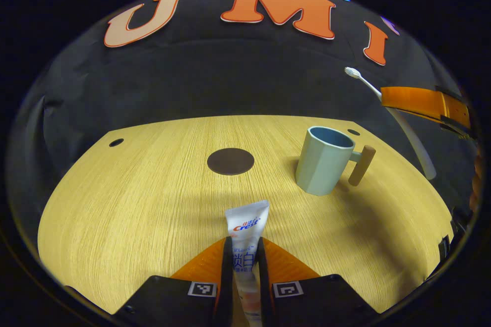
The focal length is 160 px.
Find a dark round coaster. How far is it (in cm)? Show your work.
Location: (230, 161)
Opposite edges: (207, 161), (254, 161)
Size in the image = 254 - 207 = 47 px
Actual size ≈ 9.3 cm
Distance = focal length * actual size / size in the image = 160 * 9.3 / 47 = 31.7 cm
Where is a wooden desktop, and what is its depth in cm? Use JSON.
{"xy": [135, 208], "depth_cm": 21.2}
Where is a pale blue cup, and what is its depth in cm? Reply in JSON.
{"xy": [323, 160], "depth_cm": 20.8}
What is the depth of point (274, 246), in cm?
11.8
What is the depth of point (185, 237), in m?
0.18
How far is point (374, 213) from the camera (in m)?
0.21
